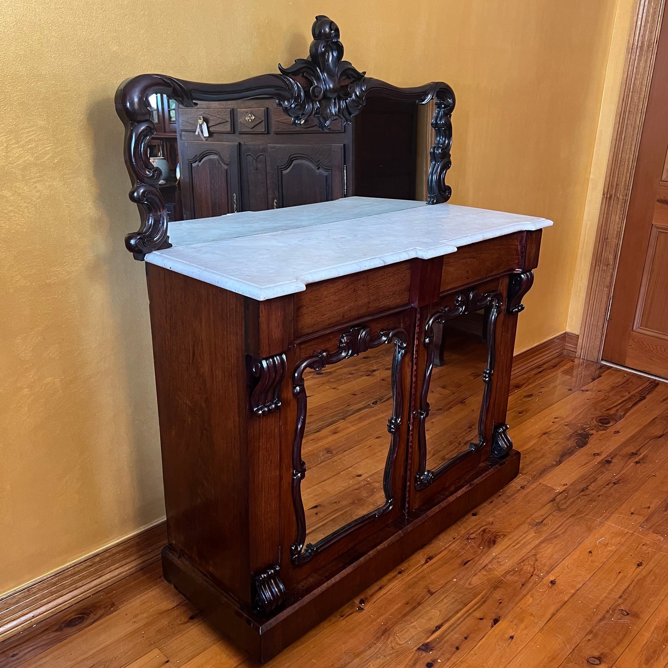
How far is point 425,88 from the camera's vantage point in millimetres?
1974

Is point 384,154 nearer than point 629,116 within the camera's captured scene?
Yes

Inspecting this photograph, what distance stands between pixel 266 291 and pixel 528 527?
134cm

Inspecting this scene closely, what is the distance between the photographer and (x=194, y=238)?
154cm

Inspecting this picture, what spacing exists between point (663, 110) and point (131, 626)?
2.89 metres

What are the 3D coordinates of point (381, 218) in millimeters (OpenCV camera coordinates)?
(142, -343, 1894)

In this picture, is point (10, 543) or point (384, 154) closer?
point (10, 543)

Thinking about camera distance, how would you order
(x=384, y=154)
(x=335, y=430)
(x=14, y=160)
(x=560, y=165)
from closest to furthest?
1. (x=14, y=160)
2. (x=335, y=430)
3. (x=384, y=154)
4. (x=560, y=165)

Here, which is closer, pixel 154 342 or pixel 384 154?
pixel 154 342

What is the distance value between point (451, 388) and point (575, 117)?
1689 millimetres

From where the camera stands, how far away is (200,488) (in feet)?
5.10

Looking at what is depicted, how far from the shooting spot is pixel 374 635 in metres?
1.62

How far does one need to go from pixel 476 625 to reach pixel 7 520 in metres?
1.21

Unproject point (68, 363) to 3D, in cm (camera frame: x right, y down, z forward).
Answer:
(-65, 7, 155)

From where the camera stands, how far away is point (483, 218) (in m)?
1.91

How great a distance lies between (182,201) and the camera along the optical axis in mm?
1520

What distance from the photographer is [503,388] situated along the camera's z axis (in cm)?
212

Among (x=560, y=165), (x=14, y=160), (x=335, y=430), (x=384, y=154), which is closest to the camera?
(x=14, y=160)

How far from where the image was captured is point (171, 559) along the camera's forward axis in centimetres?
171

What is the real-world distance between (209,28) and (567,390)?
2.24m

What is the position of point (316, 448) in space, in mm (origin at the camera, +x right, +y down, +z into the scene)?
(-42, 281, 1563)

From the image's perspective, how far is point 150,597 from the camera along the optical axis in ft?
5.66

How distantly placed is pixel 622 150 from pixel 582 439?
1392 millimetres
